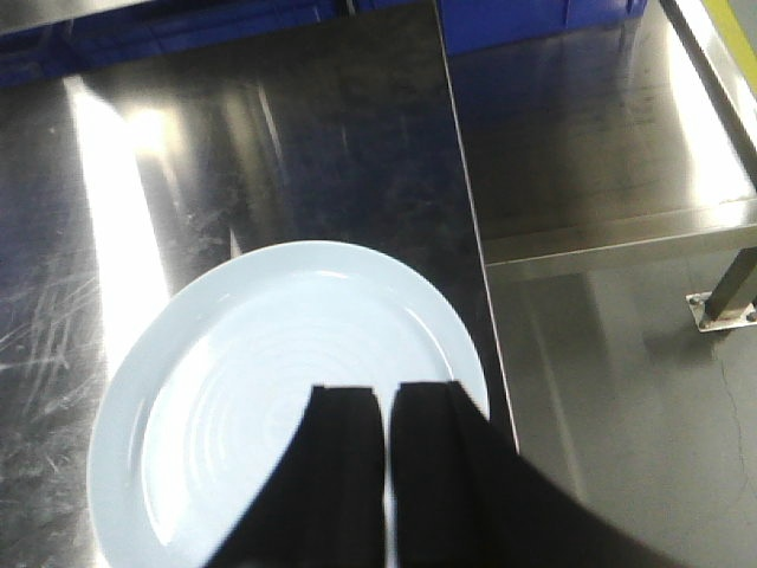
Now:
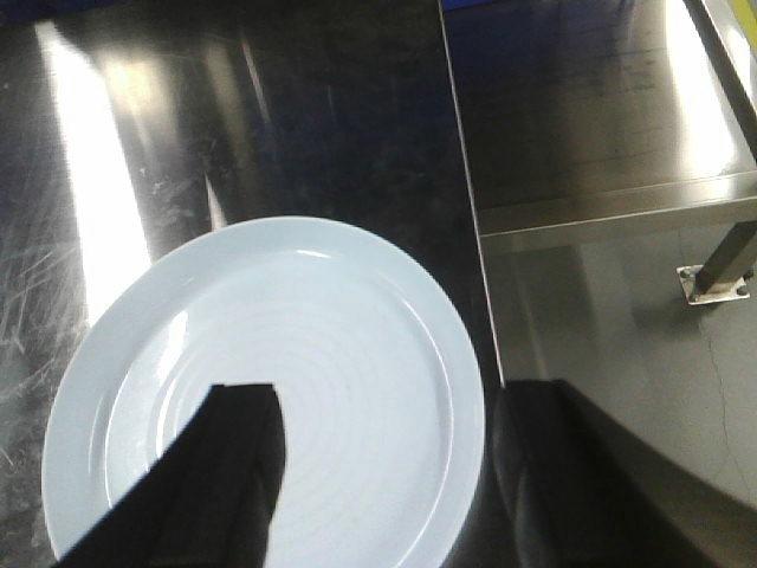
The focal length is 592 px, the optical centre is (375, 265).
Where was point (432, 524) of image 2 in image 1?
hidden
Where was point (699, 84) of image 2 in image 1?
[698, 117]
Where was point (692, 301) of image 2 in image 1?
[702, 328]
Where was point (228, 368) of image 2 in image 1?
[255, 379]
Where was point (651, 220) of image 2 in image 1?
[655, 248]
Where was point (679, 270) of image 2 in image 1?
[688, 297]
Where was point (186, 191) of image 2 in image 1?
[215, 221]
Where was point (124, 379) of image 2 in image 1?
[161, 391]
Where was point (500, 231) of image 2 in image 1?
[509, 259]
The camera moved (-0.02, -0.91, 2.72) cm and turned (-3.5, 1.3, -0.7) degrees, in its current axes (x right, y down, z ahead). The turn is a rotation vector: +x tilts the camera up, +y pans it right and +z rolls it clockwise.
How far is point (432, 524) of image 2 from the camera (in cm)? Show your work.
Same point in image 1: hidden, so can't triangulate
Depth by eye ≈ 22.4 cm
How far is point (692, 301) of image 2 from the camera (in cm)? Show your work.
Same point in image 1: (702, 328)
Lens distortion: small
Corrected for the turn = (702, 328) rotated by (3.5, -1.3, 0.7) degrees = (683, 295)
Disparity in x = 683 − 692 = -9 px, too small to triangulate
Depth by eye ≈ 103.1 cm
